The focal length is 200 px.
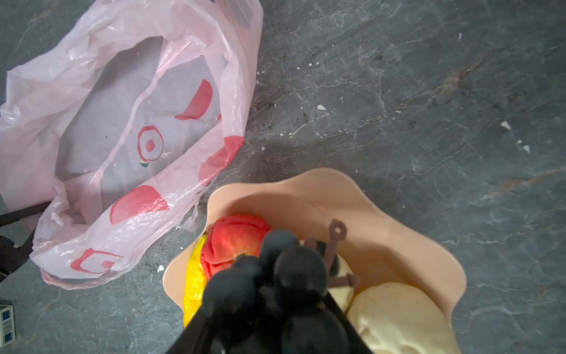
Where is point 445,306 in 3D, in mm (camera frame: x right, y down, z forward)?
(129, 88, 145)

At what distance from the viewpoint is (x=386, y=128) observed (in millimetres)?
202

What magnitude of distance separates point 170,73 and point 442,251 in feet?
1.102

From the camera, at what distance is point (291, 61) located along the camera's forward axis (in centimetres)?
22.6

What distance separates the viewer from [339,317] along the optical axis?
0.071 meters

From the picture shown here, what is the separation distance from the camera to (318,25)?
218 millimetres

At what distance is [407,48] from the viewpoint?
19.6cm

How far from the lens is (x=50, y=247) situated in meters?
0.210

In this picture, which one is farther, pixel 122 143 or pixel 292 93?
pixel 122 143

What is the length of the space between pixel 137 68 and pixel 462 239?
0.429 meters

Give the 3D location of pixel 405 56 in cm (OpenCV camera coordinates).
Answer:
(13.4, -11.2, 19.7)

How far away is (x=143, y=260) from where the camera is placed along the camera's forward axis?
11.15 inches

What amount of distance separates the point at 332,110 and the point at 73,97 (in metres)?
0.305

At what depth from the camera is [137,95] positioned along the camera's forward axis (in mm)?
281

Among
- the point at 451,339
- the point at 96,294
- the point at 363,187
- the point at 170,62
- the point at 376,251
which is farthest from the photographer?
the point at 96,294

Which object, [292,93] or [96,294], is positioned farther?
[96,294]

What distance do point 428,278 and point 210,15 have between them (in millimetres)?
230

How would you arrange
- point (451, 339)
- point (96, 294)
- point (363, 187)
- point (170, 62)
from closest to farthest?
1. point (451, 339)
2. point (363, 187)
3. point (170, 62)
4. point (96, 294)

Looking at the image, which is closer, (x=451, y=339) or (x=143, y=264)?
(x=451, y=339)

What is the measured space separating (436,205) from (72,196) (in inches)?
19.05

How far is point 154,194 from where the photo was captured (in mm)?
175

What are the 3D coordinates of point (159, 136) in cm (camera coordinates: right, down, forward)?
(-15.1, -5.2, 27.0)

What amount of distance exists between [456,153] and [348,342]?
0.682 feet
